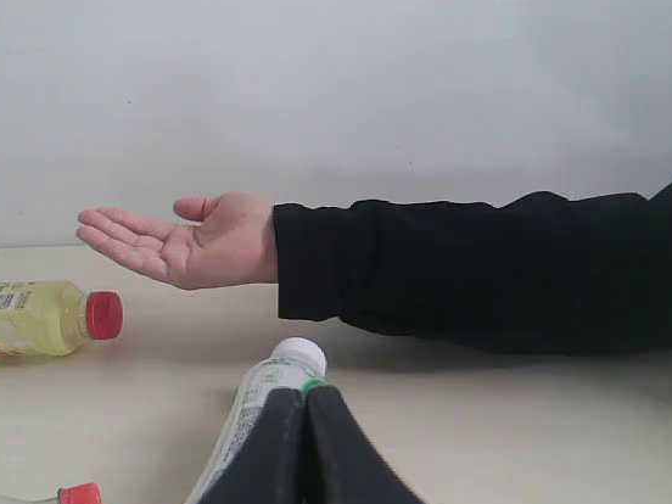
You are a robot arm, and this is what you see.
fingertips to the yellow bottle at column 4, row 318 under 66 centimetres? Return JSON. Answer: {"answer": true}
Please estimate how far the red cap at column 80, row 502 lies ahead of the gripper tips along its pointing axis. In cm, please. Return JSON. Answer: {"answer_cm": 14.0}
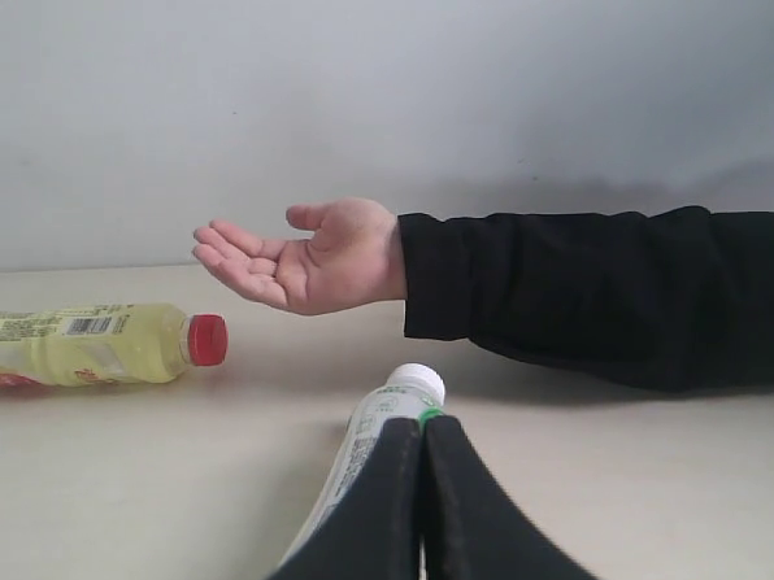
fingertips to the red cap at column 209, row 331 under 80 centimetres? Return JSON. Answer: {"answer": true}
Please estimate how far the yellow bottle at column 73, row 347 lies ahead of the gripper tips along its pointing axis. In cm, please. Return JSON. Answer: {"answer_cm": 33.5}
